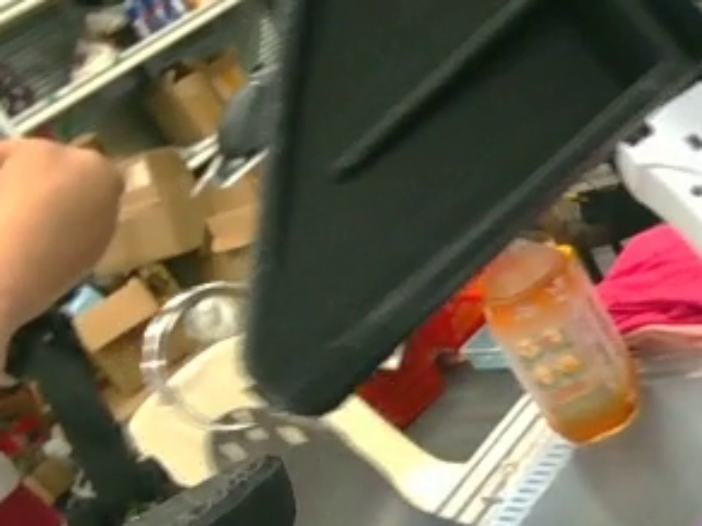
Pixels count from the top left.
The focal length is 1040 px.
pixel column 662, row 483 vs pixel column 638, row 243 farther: pixel column 638, row 243
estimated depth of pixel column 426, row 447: 293 centimetres
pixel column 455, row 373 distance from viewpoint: 325 centimetres
